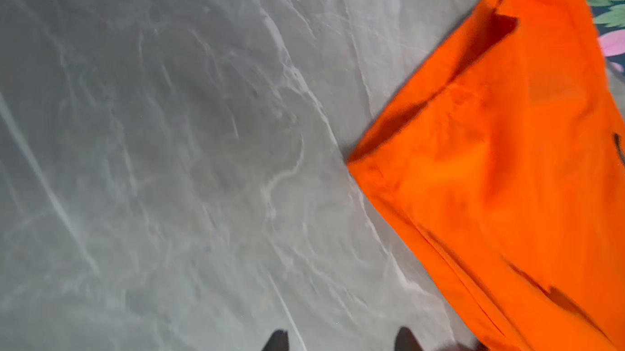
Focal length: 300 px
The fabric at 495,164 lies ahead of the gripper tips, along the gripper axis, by 156 mm.
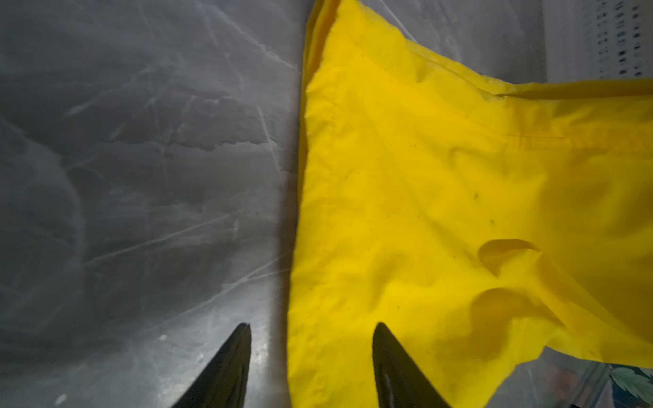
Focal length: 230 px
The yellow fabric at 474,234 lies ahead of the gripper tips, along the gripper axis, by 121 mm.
